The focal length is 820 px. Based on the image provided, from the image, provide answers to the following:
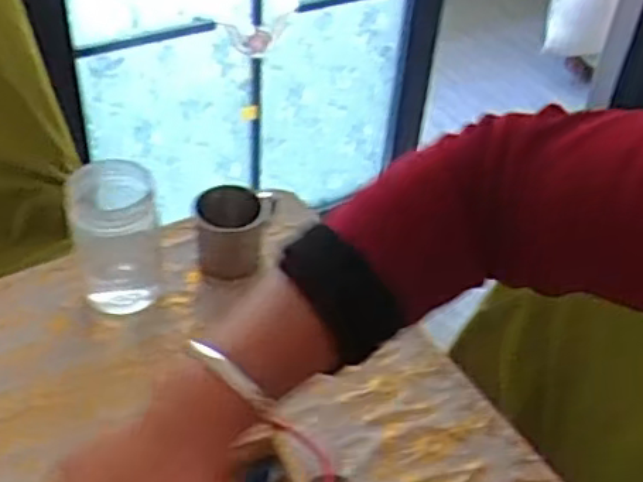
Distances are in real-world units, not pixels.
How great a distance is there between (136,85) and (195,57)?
0.127 m

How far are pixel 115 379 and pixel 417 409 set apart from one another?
0.278 metres

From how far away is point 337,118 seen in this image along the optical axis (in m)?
1.877

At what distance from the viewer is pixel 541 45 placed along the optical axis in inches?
108.43

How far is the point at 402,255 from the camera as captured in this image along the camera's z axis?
418 mm

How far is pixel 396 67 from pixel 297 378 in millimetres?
1565

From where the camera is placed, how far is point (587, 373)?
87.5cm

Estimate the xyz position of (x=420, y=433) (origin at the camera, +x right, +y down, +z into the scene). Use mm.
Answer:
(88, 171, 733)

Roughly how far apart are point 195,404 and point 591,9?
270.5 cm

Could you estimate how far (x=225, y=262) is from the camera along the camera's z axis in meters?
0.865

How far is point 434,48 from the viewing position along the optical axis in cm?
245.3

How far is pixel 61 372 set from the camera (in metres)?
0.759

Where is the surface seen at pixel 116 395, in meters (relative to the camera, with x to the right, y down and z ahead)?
(-0.183, 0.138, 0.737)

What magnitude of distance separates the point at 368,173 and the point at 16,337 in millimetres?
1298

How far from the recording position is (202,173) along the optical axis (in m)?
1.749

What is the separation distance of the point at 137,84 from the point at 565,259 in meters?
1.276

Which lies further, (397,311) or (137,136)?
(137,136)

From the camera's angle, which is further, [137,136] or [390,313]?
[137,136]

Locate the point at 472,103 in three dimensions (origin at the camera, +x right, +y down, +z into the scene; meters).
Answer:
(0.482, -0.437, 2.624)

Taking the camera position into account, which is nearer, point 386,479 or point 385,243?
point 385,243

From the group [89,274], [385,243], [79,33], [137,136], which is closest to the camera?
[385,243]

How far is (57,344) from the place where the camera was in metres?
0.783

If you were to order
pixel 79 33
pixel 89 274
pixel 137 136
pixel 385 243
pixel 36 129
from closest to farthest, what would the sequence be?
1. pixel 385 243
2. pixel 89 274
3. pixel 36 129
4. pixel 79 33
5. pixel 137 136
